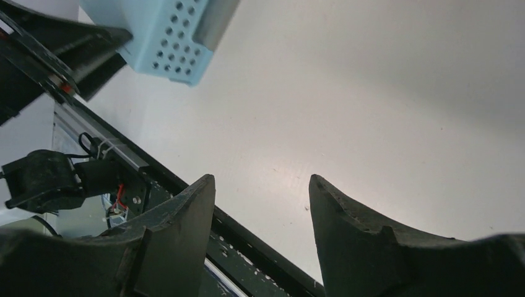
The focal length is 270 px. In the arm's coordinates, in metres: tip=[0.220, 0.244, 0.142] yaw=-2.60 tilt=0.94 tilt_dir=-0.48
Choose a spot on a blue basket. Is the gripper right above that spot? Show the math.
Blue basket: pixel (163, 52)
Spot straight below the gripper: (343, 150)
Offset right in the image ~ -0.195 m
Offset up in the image ~ 0.105 m
Image right, in the arm's axes = (cos(yaw), sin(yaw)) = (cos(-2.60), sin(-2.60)) = (-0.857, -0.516)
Image up, in the arm's axes = (-sin(yaw), cos(yaw)) = (0.516, -0.857)
Move = offset right * image right + offset up * image up = -0.195 * (-0.857, -0.516) + 0.105 * (0.516, -0.857) = (0.221, 0.011) m
Goal = tip + move = (0.220, 0.244) + (0.221, 0.011) = (0.441, 0.255) m
Distance to move = sqrt(0.221**2 + 0.011**2) = 0.221 m
Lined up (within 0.02 m)? 0.221 >= 0.02, so no
